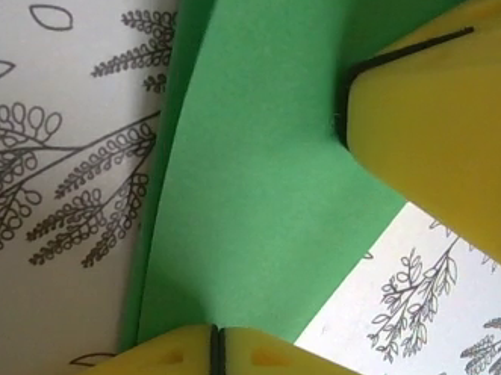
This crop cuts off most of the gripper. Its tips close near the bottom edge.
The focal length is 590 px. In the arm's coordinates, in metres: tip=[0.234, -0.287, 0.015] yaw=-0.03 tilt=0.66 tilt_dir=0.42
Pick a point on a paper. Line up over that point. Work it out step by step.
Paper: pixel (276, 126)
Where the gripper would land: (207, 350)
Gap right in the image ≈ 0.011 m
Gap up in the image ≈ 0.036 m
Image right, in the arm's axes = (cos(yaw), sin(yaw)) = (cos(-0.03), sin(-0.03)) = (1.000, -0.030)
Image up, in the arm's axes = (-sin(yaw), cos(yaw)) = (0.030, 1.000)
Move = gap right · image right + gap up · image up = 0.011 · (1.000, -0.030) + 0.036 · (0.030, 1.000) = (0.012, 0.036) m
Goal = tip + move = (0.234, -0.287) + (0.012, 0.036) = (0.246, -0.251) m
Distance to move = √(0.012² + 0.036²) = 0.038 m
Already lined up (within 0.02 m)? 0.038 ≥ 0.02, so no
